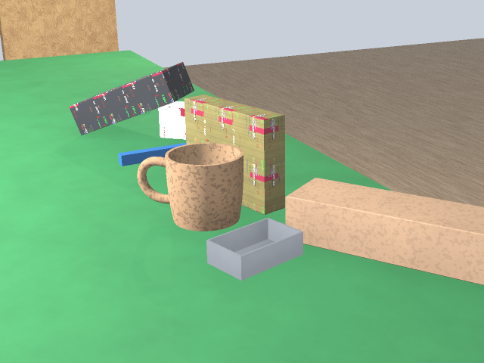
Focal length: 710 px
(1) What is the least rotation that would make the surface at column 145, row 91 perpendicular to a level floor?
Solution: 0 degrees
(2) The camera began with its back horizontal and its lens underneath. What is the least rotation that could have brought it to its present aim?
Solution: 71 degrees
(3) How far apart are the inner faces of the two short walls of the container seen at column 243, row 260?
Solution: 7 cm
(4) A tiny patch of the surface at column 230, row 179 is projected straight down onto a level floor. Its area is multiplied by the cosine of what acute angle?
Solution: 89 degrees
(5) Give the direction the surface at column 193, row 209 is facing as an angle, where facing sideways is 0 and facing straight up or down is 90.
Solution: 6 degrees
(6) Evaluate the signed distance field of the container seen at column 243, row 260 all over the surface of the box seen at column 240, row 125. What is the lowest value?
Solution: 6 cm
